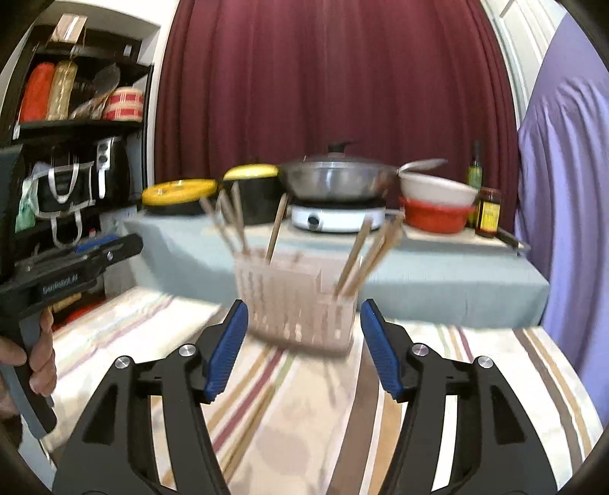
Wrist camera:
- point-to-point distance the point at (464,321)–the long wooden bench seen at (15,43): not in frame
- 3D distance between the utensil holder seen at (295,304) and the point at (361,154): 76.1 centimeters
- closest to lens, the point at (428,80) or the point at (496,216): the point at (496,216)
